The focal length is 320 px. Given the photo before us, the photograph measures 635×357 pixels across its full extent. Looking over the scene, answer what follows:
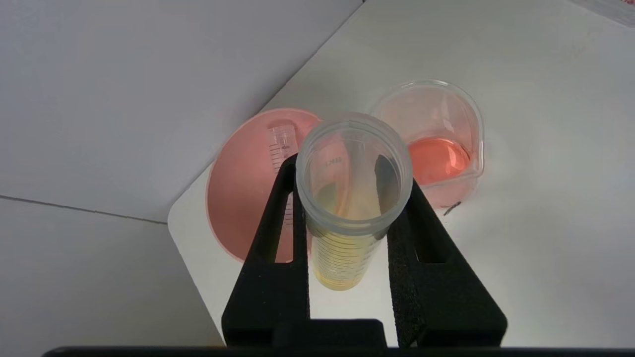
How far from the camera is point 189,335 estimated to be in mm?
791

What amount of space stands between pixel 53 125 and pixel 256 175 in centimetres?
18.8

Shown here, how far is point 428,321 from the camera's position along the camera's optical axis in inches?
2.55

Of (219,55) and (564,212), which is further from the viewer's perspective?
(219,55)

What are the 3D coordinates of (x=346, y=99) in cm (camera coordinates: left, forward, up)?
(-3.7, 37.1, 8.8)

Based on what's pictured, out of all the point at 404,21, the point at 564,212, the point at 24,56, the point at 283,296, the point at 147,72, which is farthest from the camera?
the point at 404,21

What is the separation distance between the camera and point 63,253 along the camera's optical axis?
38.0 centimetres

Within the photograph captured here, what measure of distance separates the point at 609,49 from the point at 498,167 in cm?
13.6

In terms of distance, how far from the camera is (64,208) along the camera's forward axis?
0.339 metres

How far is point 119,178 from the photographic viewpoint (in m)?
0.358

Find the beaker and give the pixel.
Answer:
(436, 144)

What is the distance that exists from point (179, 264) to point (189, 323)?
0.274 m

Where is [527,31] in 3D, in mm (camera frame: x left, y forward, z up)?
(-206, 307, 140)

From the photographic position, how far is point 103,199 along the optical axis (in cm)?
36.3

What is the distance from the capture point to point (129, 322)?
0.581 metres

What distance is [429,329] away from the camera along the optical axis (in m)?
0.063

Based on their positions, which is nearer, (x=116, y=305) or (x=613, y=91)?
(x=613, y=91)

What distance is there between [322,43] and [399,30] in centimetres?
9.5
